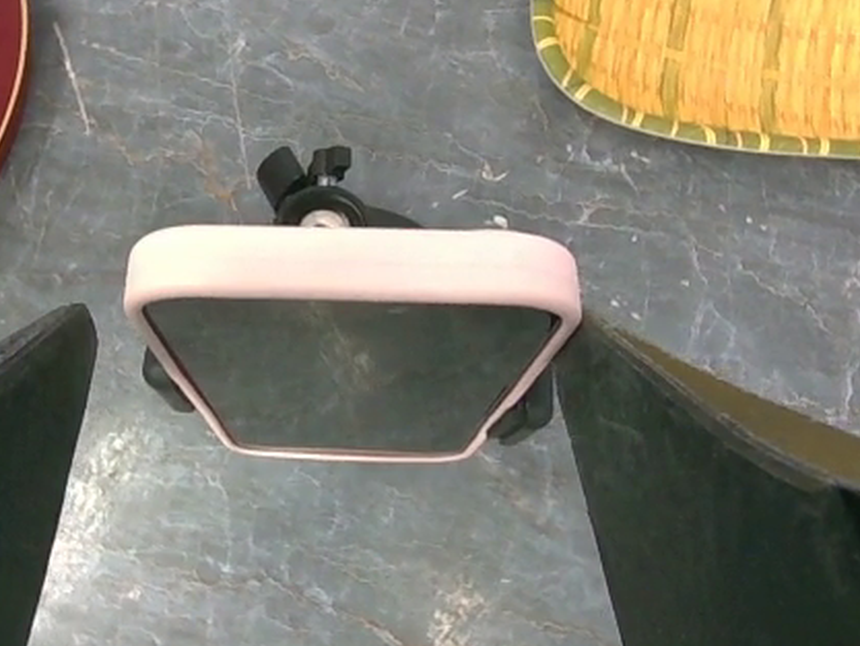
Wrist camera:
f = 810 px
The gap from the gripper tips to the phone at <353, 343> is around 0.9 cm.
